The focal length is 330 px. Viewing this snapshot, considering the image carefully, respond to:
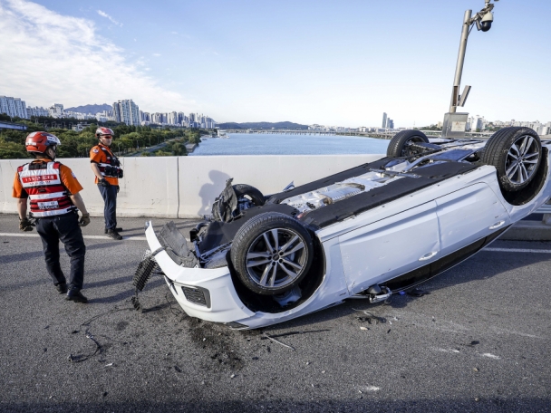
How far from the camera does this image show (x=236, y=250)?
2585mm

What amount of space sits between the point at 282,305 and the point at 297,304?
5.6 inches

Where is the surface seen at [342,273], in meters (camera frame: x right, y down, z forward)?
(0.56, 0.56, 2.76)

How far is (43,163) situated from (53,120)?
241ft

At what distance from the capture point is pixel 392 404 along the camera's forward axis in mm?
2009

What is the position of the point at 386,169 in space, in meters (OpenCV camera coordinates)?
(1.39, -0.46, 4.08)

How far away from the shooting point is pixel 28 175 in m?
3.23

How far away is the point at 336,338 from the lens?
271cm

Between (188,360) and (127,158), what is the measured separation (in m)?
4.99

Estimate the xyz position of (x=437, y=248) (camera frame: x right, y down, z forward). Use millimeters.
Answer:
(1509, 393, 3022)

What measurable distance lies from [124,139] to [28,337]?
21946 mm

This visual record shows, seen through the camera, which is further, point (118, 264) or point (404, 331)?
point (118, 264)

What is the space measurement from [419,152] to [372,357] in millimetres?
3009

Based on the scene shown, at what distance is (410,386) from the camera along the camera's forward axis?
7.06ft

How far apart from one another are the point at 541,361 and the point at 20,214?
486 centimetres

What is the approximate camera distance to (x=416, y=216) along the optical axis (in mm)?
2909

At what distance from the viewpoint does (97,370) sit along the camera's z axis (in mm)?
2374

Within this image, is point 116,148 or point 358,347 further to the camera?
point 116,148

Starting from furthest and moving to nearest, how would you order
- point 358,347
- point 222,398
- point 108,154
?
point 108,154, point 358,347, point 222,398

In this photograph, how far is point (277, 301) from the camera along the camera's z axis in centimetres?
287

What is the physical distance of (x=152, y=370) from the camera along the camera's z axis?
7.76ft

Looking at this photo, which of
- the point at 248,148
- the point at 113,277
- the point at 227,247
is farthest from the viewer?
the point at 248,148

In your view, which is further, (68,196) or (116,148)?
(116,148)
